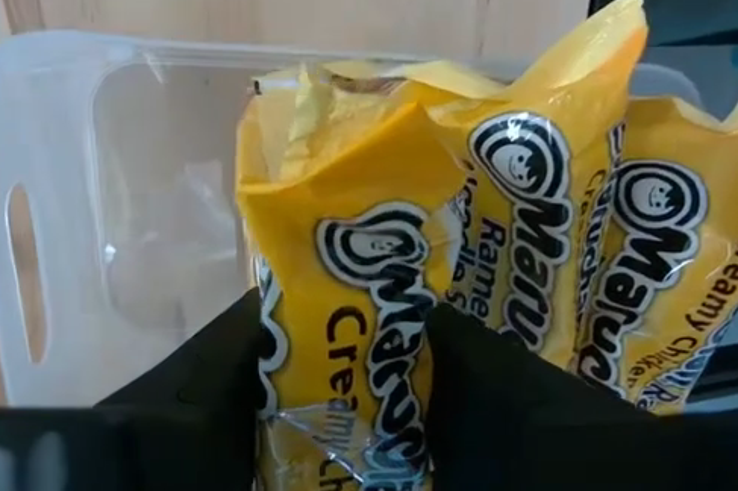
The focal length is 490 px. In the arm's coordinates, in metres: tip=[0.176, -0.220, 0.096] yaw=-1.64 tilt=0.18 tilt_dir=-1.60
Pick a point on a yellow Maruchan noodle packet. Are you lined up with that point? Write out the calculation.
Yellow Maruchan noodle packet: at (694, 229)
Going straight down, the gripper lands at: (344, 312)
Offset right in the picture: about 0.082 m
Offset up in the picture: about 0.016 m
Picture right, in the arm's axes = (cos(yaw), sin(yaw)) = (cos(-1.64), sin(-1.64)) = (-0.069, -0.998)
Picture up, in the arm's axes = (-sin(yaw), cos(yaw)) = (0.998, -0.069)
Move = offset right * picture right + offset up * picture up = 0.082 * (-0.069, -0.998) + 0.016 * (0.998, -0.069) = (0.010, -0.083) m
New position = tip + move = (0.176, -0.220) + (0.010, -0.083) = (0.186, -0.303) m
Distance to move = sqrt(0.010^2 + (-0.083)^2) = 0.084 m
Lined up (within 0.02 m)? 0.084 >= 0.02, so no
